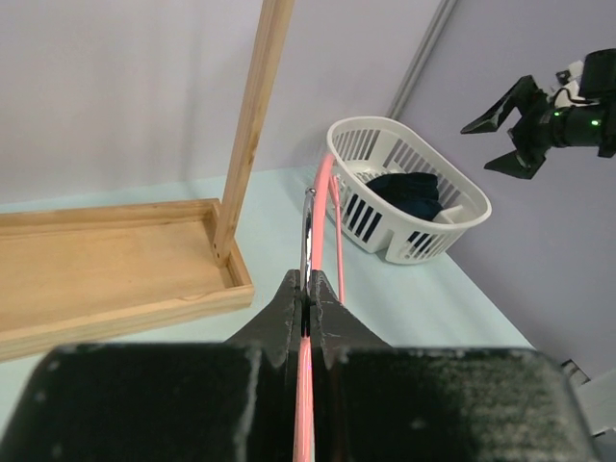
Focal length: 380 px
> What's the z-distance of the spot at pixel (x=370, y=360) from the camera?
Around 34 mm.
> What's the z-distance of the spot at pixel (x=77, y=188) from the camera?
Around 721 mm.
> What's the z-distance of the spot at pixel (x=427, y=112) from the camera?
Around 987 mm.
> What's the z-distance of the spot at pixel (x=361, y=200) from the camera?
Around 795 mm.
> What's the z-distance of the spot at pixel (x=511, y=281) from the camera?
Around 899 mm.
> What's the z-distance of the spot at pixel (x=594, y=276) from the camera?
Around 755 mm.
